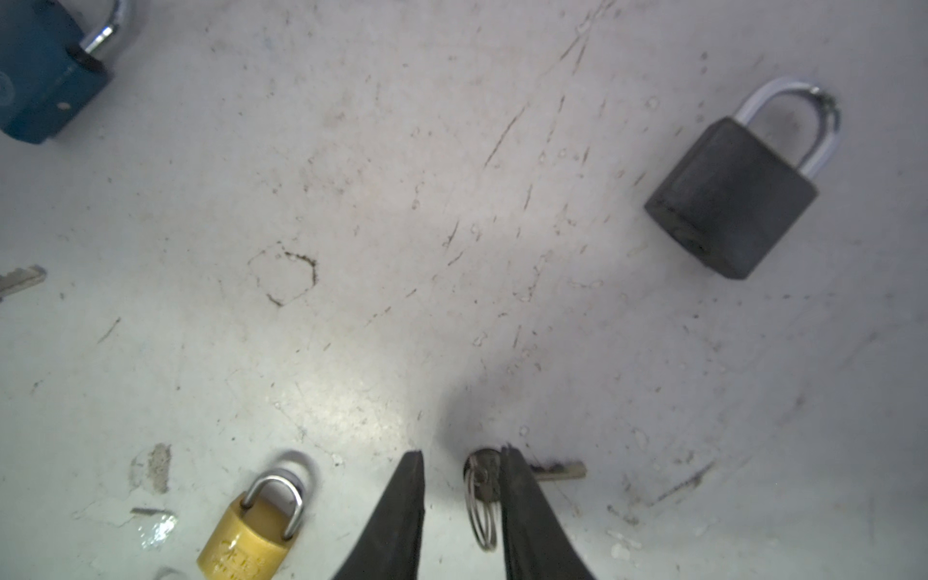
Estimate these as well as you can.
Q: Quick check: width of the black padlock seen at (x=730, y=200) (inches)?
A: I'd say 1.3 in.
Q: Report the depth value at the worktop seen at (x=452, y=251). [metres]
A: Approximately 0.106 m.
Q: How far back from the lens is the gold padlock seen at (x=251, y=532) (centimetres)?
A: I'd estimate 10.7 cm.
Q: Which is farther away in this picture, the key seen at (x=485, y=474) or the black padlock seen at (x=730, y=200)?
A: I'd go with the key.
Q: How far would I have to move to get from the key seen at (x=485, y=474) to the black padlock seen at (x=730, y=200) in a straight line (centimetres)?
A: Roughly 10.5 cm.
